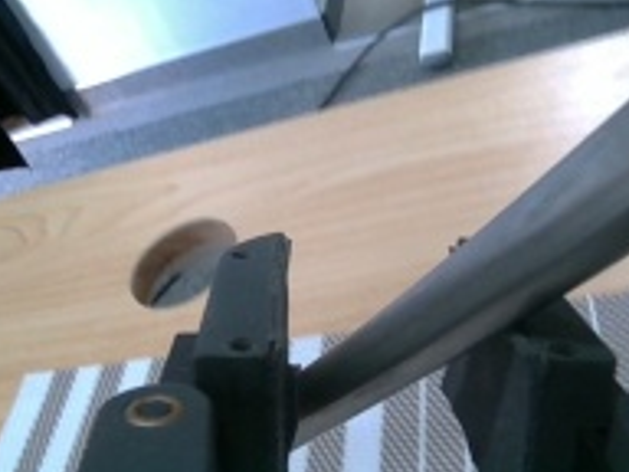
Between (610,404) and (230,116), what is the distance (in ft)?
5.356

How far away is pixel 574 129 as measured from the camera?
0.268 m

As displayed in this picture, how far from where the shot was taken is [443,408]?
0.205 metres

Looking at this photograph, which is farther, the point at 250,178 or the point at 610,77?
the point at 250,178

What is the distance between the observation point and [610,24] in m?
1.349

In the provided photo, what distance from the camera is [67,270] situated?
32.6 cm

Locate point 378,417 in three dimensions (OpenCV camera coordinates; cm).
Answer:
(1.9, 5.4, 21.0)

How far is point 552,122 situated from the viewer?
0.275 meters

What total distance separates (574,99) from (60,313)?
0.753 feet

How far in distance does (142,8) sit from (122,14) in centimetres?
6.2

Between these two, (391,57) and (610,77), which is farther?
(391,57)

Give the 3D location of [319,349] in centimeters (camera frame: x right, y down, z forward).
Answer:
(0.2, 3.8, 23.8)

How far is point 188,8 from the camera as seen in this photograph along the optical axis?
5.696ft

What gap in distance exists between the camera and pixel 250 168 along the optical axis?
32.9 cm

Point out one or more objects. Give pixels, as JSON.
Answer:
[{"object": "knife", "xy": [581, 195]}]

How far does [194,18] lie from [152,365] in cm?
161.8

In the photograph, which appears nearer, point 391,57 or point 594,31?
point 594,31

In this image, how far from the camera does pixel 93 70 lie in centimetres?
192.3
